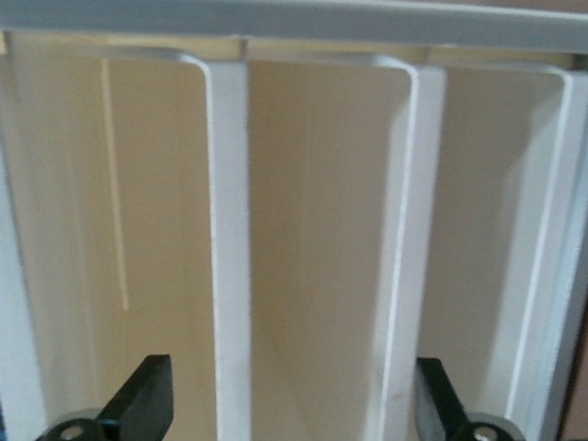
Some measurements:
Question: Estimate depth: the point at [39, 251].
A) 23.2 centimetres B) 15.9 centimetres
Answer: B

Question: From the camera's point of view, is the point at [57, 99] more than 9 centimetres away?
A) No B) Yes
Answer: B

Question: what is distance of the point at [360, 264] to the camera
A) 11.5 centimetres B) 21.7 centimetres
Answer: B

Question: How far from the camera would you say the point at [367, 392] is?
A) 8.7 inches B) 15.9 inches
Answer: A

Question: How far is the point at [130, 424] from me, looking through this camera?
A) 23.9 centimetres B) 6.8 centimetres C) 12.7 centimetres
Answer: C

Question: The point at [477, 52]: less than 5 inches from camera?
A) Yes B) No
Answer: B

